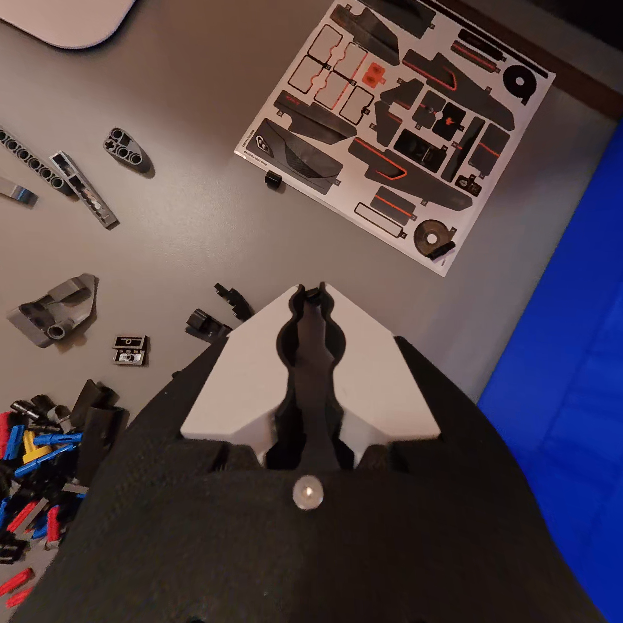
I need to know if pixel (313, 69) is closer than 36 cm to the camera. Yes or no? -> yes
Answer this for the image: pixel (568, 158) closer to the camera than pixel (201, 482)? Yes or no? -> no
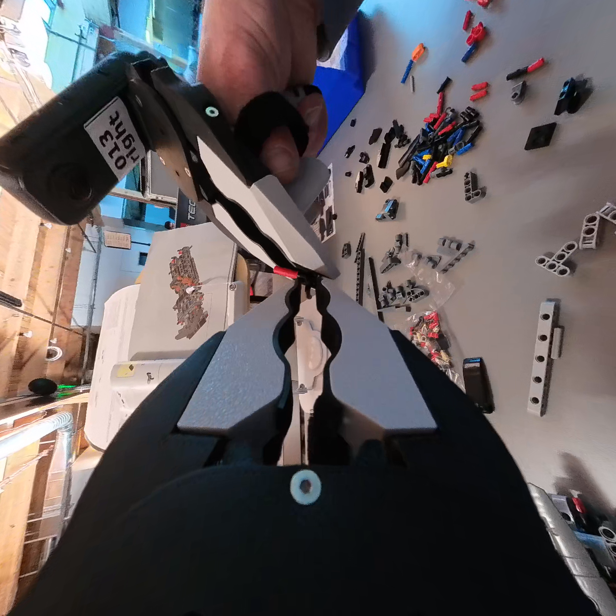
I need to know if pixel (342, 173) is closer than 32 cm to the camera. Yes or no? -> no
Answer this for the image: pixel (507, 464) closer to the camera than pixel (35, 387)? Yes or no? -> yes
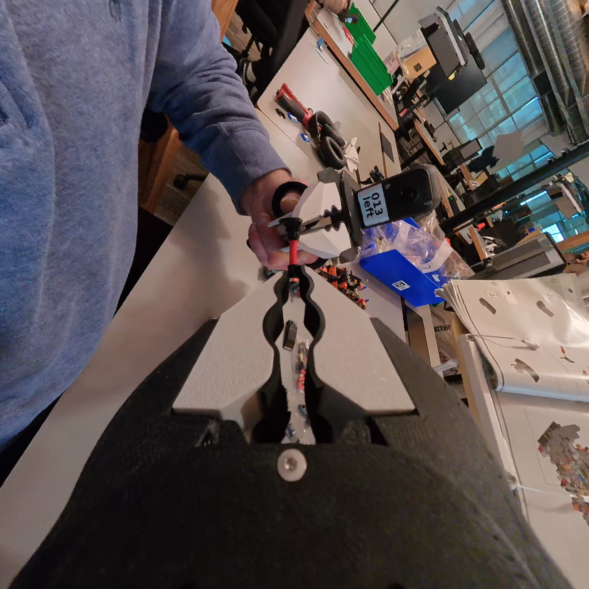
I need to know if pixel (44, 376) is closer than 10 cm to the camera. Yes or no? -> no
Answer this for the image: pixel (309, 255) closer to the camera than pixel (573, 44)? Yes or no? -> yes
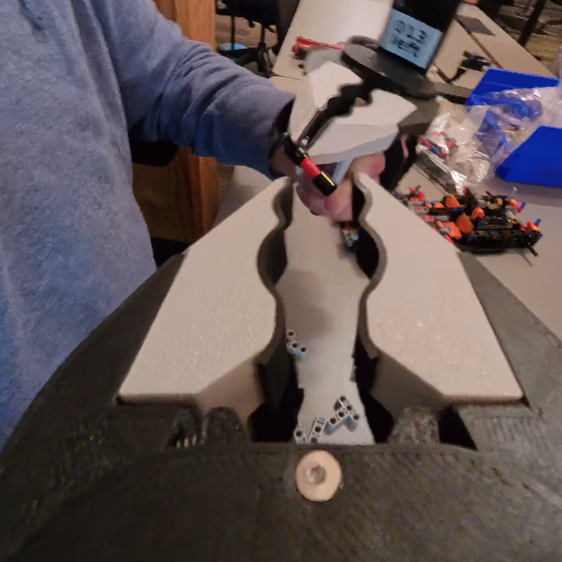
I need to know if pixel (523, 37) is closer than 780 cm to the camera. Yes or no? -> yes
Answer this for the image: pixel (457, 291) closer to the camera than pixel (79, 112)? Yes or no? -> yes
